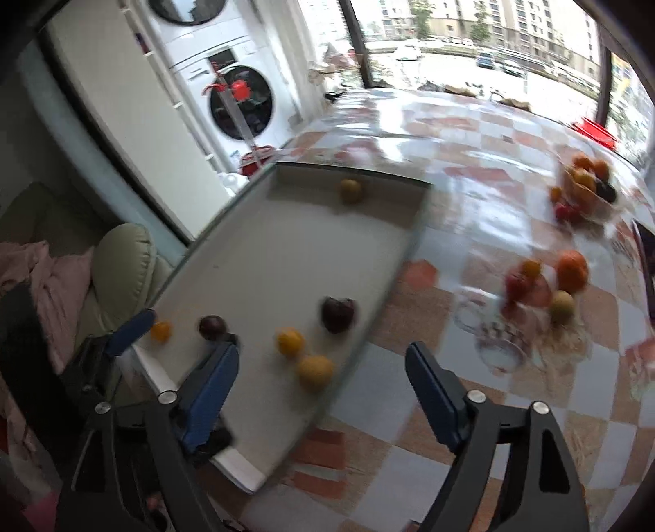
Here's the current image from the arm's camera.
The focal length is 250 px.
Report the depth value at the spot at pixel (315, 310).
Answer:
About 20.8 cm from the camera.
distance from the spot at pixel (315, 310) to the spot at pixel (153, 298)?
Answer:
That's roughly 18.2 cm.
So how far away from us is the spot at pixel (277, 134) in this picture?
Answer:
149.5 cm, roughly.
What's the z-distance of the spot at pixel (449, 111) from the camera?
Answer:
Roughly 35.1 cm.
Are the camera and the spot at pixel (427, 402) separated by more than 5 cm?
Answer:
yep
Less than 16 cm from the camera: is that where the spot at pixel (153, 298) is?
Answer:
nope
